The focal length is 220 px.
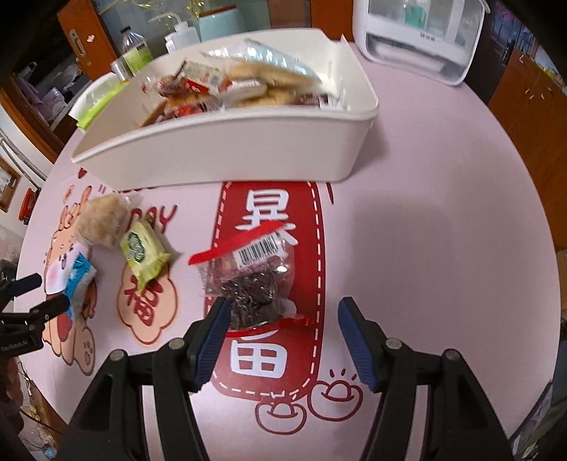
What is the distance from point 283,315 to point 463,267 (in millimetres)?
176

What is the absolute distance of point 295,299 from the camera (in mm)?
161

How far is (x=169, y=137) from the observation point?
13.4 cm

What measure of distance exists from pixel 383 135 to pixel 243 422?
323 millimetres

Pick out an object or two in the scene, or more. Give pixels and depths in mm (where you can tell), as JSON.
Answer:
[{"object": "drink bottle", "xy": [132, 51]}, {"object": "squeeze bottle", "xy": [180, 32]}, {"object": "teal jar", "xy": [222, 19]}, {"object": "white bin", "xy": [226, 156], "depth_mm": 162}]

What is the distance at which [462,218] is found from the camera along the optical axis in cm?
17.1

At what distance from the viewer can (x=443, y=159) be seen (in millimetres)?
199

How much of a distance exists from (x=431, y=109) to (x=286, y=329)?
1.220 ft

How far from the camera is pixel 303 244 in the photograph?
176 mm

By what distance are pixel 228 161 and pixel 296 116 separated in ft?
0.246

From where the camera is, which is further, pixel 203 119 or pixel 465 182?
pixel 465 182

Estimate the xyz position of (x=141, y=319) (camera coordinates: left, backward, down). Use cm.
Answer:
(13.4, -16.3, 7.1)

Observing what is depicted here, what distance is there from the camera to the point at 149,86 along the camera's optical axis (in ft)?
0.613

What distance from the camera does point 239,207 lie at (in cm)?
19.3

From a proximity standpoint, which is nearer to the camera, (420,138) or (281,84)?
(281,84)

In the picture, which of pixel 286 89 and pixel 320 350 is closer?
pixel 320 350

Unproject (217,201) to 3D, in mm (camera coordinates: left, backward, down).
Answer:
(63, -198, -41)

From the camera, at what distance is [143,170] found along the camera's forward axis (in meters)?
0.176
